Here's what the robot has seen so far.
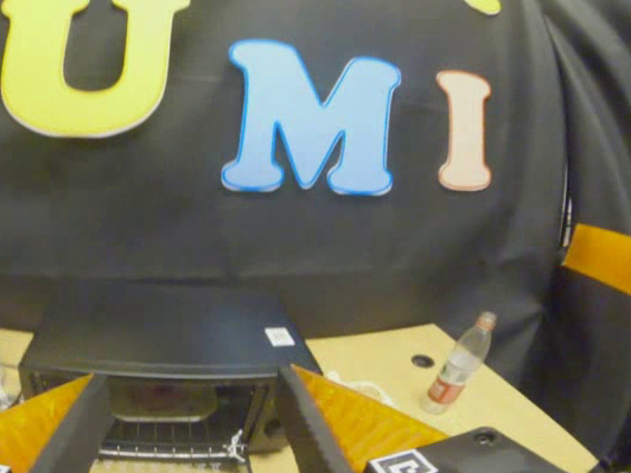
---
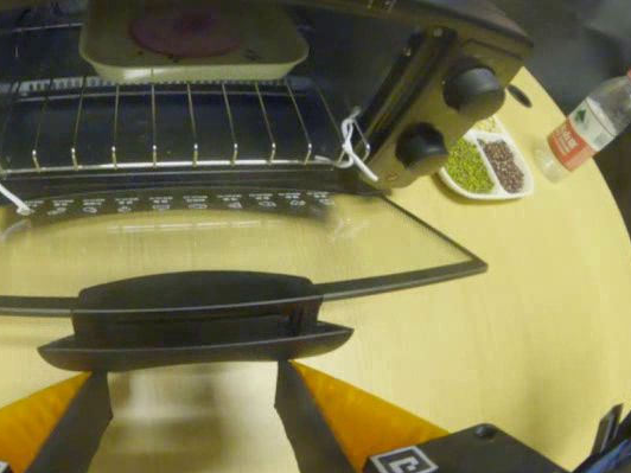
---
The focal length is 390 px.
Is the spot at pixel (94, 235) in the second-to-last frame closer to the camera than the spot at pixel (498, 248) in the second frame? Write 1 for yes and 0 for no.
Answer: 0
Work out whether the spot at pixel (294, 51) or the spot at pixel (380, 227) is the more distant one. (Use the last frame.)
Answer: the spot at pixel (380, 227)
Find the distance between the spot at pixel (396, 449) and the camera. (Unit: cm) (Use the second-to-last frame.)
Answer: roughly 9.1 cm
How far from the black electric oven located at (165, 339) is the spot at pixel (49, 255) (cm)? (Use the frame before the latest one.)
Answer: roughly 35.2 cm
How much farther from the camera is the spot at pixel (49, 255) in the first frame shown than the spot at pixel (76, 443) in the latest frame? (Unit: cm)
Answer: 48.6 cm
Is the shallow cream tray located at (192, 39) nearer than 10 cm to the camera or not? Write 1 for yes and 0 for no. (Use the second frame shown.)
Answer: 0
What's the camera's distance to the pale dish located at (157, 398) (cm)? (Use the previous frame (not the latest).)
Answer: roughly 45.5 cm
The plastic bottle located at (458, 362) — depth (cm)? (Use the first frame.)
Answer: roughly 58.0 cm
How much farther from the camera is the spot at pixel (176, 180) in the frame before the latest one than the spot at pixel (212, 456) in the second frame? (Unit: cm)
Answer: 44.2 cm
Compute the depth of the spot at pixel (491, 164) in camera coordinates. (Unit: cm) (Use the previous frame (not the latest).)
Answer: roughly 91.0 cm
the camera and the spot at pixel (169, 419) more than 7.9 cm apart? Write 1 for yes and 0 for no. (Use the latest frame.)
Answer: 1
